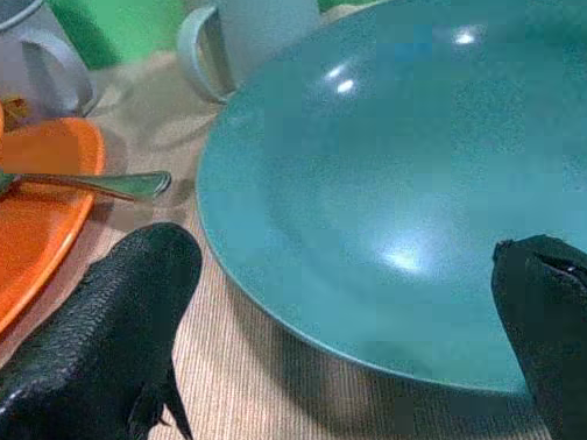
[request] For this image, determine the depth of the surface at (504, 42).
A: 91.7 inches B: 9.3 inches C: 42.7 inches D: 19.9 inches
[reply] B
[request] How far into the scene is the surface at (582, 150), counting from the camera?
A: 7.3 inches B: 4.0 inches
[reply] A
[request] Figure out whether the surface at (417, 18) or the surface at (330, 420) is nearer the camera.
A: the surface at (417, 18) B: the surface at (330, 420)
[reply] B
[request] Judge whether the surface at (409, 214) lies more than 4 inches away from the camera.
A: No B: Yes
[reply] B
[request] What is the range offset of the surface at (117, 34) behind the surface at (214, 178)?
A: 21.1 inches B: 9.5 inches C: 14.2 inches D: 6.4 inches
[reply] D
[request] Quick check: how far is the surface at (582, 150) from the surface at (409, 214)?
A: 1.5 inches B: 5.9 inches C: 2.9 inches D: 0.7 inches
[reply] C
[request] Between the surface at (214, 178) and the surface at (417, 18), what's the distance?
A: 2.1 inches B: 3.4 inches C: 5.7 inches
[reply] C
